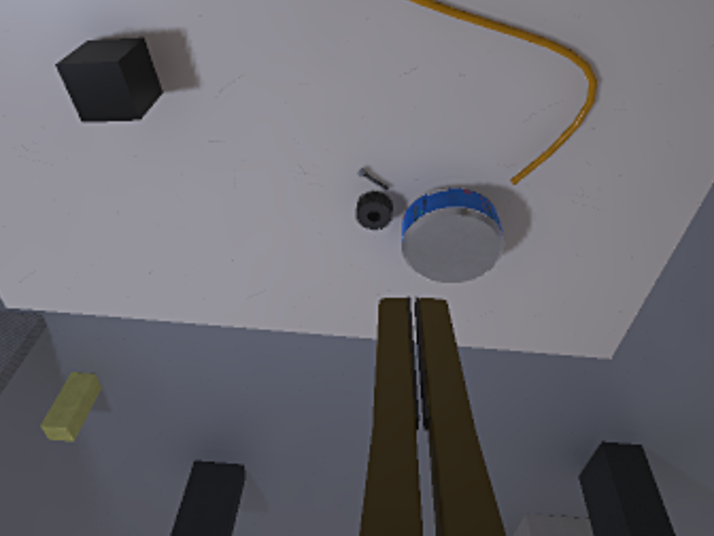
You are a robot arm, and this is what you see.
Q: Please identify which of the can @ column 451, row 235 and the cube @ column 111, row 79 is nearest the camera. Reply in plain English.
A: The cube, I think.
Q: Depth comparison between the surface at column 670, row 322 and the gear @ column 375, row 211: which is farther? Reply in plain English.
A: The surface at column 670, row 322 is the farther one.
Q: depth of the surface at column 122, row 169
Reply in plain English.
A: Around 17.1 in.
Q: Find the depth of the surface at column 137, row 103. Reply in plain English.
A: About 13.6 in.
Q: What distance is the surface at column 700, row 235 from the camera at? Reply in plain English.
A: It's 63.1 in away.
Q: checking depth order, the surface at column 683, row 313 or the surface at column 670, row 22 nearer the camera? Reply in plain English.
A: I'd say the surface at column 670, row 22.
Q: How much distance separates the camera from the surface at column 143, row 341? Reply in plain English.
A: I'd estimate 87.1 in.
